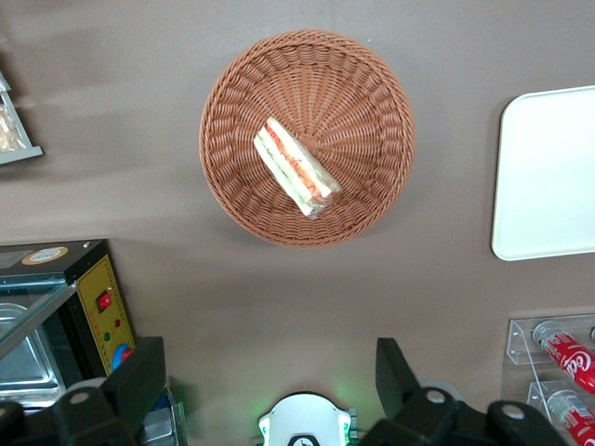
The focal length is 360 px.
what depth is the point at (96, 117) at ~53.3 centimeters
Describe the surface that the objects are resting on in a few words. A plain grey tabletop
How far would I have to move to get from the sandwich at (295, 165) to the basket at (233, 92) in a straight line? ~13.4 centimeters
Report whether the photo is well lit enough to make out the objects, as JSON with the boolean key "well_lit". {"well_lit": true}
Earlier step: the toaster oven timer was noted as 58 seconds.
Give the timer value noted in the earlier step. The timer was noted as 58 seconds.
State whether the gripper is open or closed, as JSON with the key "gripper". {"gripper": "open"}
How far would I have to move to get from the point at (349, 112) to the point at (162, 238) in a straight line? ~36.3 centimeters
